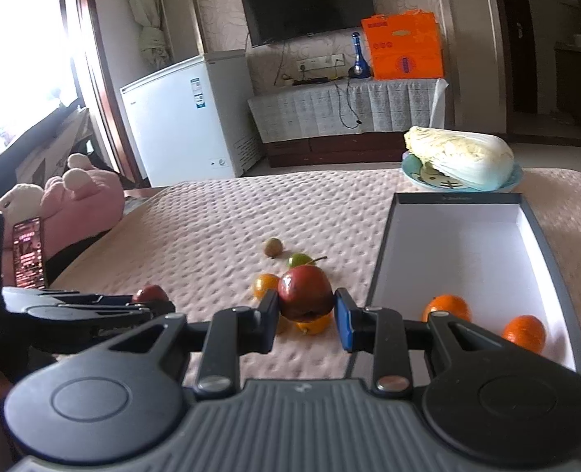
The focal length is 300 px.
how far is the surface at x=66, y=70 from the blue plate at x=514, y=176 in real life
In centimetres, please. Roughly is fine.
261 centimeters
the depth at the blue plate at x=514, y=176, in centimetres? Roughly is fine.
36 centimeters
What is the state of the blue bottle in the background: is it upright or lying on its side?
It is upright.
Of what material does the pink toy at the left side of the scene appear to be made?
The pink toy appears to be made of soft plush fabric.
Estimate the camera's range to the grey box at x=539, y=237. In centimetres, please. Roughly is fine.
24 centimeters
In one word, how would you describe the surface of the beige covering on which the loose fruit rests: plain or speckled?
Speckled
